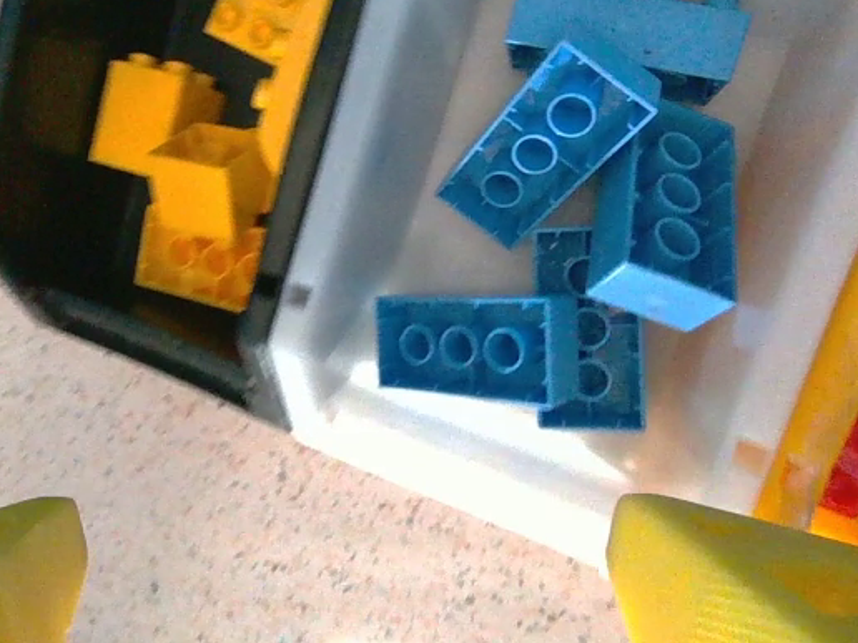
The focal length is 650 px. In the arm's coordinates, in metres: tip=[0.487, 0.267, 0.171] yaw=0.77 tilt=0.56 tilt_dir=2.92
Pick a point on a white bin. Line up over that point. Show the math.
White bin: at (466, 446)
Spot straight below the gripper: (462, 399)
Gap right in the picture ~ -0.002 m
Gap up in the picture ~ -0.021 m
Picture right, in the arm's axes = (cos(yaw), sin(yaw)) = (cos(0.77), sin(0.77)) = (0.718, 0.696)
Picture up, in the arm's axes = (-sin(yaw), cos(yaw)) = (-0.696, 0.718)
Move = gap right * picture right + gap up * picture up = -0.002 * (0.718, 0.696) + (-0.021) * (-0.696, 0.718) = (0.013, -0.016) m
New position = tip + move = (0.487, 0.267) + (0.013, -0.016) = (0.500, 0.251) m
Distance to move = sqrt(0.013**2 + (-0.016)**2) = 0.021 m
Lined up before the move (within 0.02 m)? 0.021 >= 0.02, so no
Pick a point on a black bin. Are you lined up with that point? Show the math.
Black bin: at (0, 132)
Spot straight below the gripper: (462, 399)
Gap right in the picture ~ -0.141 m
Gap up in the picture ~ 0.087 m
Picture right, in the arm's axes = (cos(yaw), sin(yaw)) = (cos(0.77), sin(0.77)) = (0.718, 0.696)
Picture up, in the arm's axes = (-sin(yaw), cos(yaw)) = (-0.696, 0.718)
Move = gap right * picture right + gap up * picture up = -0.141 * (0.718, 0.696) + 0.087 * (-0.696, 0.718) = (-0.162, -0.036) m
New position = tip + move = (0.487, 0.267) + (-0.162, -0.036) = (0.325, 0.231) m
Distance to move = sqrt((-0.162)**2 + (-0.036)**2) = 0.166 m
Lined up (within 0.02 m)? 0.166 >= 0.02, so no
